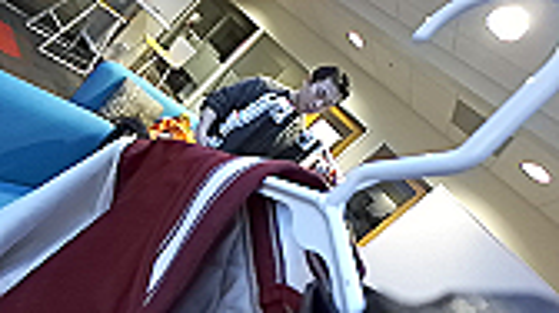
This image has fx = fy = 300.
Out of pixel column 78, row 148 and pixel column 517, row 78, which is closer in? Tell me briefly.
pixel column 78, row 148
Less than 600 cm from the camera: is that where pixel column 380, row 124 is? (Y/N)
Y
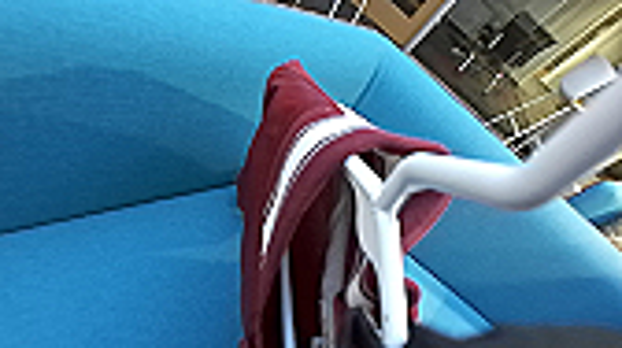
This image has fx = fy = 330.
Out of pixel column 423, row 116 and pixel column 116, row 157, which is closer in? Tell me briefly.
pixel column 116, row 157
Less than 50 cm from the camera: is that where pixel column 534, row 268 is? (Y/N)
N
